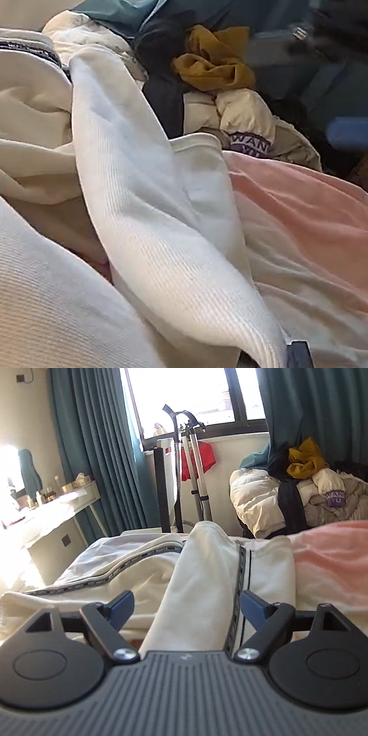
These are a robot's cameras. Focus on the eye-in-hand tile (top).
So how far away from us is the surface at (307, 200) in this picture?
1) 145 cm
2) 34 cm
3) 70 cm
3

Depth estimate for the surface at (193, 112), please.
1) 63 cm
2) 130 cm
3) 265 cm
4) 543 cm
2

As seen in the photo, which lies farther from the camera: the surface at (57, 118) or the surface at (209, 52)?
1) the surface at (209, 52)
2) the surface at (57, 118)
1

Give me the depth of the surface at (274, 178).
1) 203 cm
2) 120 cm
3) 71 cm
3

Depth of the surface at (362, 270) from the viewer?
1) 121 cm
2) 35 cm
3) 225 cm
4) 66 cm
4

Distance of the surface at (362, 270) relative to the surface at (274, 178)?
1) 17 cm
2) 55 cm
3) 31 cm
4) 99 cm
1

